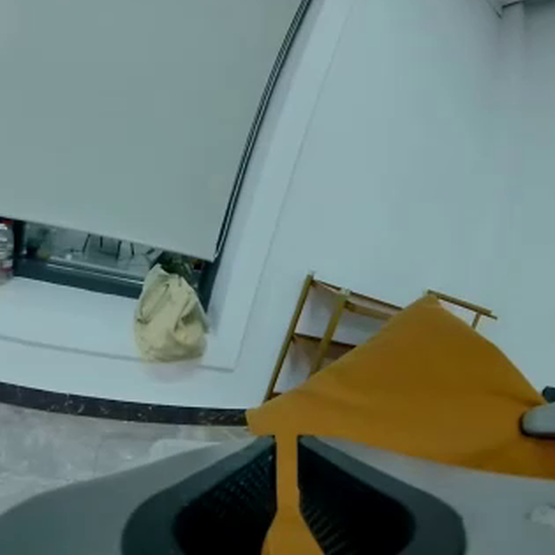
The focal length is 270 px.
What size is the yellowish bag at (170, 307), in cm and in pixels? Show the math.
Real span ≈ 25.4 cm
Edge pixels: (170, 273), (170, 360)
Span in the image = 360 − 273 = 87 px
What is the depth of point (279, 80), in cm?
75.1
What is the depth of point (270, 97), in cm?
78.5
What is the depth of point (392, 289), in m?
1.104
